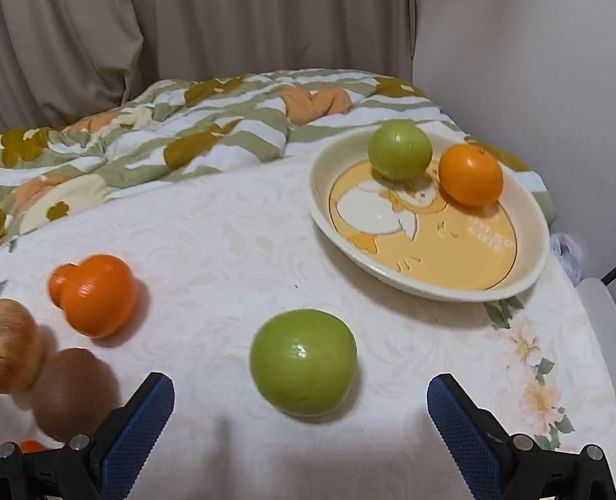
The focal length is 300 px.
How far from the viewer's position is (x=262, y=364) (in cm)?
12.2

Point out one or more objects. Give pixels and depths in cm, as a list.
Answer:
- green fruit [303, 362]: 11.7 cm
- plate [529, 271]: 16.1 cm
- table [218, 232]: 23.1 cm

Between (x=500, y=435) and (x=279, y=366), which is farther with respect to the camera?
(x=279, y=366)

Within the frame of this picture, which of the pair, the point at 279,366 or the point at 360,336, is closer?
the point at 279,366

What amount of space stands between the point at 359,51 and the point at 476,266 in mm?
1359

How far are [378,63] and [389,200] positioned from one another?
4.329 feet

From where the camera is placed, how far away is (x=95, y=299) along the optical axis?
151 mm

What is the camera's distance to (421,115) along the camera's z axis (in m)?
0.739

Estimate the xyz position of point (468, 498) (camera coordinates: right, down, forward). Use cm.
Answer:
(8.8, 12.6, 10.2)

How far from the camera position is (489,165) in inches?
8.15

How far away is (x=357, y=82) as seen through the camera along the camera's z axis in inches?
34.21

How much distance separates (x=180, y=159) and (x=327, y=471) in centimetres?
66.4

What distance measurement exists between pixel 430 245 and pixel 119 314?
8.58 inches

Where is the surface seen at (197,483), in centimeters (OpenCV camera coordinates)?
(-5.8, 11.9, 11.4)

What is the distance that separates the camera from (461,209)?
9.30 inches

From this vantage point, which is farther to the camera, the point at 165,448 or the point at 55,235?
the point at 55,235

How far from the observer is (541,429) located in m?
0.120

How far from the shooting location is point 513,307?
0.179 m
